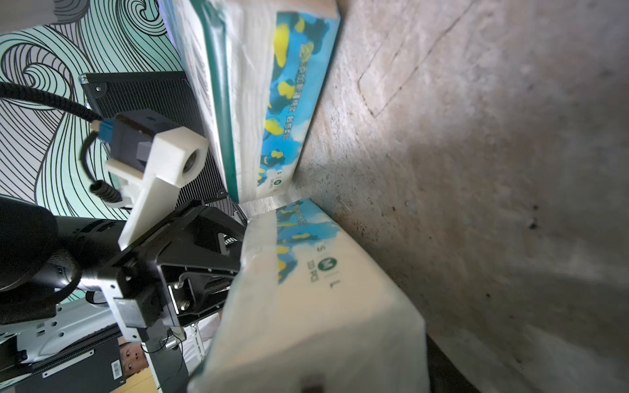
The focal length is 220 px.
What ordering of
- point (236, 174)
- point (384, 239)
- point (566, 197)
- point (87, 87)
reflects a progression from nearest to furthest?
point (566, 197), point (384, 239), point (236, 174), point (87, 87)

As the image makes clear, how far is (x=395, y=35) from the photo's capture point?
76 millimetres

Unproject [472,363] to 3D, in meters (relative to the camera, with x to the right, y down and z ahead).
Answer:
(0.059, 0.062, 0.086)

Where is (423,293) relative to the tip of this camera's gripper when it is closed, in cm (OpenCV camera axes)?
(4.5, -0.9, 0.3)

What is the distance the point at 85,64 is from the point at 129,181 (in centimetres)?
58.9

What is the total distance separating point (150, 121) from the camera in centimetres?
14.3

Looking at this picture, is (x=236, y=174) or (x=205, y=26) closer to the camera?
(x=205, y=26)

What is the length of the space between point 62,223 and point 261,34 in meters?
0.232

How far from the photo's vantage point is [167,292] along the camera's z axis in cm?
16.6

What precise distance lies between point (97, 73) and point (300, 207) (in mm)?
512

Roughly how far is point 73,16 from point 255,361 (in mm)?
780

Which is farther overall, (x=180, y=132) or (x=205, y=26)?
(x=180, y=132)

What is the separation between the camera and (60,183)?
20.82 inches

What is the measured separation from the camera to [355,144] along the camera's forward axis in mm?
109

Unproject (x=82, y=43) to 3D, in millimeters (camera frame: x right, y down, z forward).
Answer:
(-535, -315, 495)

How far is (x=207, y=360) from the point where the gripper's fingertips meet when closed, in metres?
0.049

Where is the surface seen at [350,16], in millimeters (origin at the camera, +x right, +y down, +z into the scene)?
(12, -68, 90)

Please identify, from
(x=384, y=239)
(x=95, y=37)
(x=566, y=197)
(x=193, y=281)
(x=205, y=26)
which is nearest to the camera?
(x=566, y=197)

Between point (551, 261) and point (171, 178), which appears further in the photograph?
point (171, 178)

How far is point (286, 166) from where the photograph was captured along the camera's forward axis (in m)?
0.163

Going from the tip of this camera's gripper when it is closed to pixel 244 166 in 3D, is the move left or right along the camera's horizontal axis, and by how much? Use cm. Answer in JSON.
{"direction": "left", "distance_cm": 5.0}

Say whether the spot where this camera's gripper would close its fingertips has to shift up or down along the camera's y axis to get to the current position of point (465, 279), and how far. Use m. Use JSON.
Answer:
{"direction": "up", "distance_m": 0.022}

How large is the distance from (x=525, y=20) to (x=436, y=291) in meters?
0.086

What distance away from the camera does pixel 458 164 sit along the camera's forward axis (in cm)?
7.0

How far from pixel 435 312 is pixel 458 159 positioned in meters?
0.063

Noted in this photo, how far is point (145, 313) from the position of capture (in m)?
0.160

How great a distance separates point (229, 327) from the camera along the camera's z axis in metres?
0.063
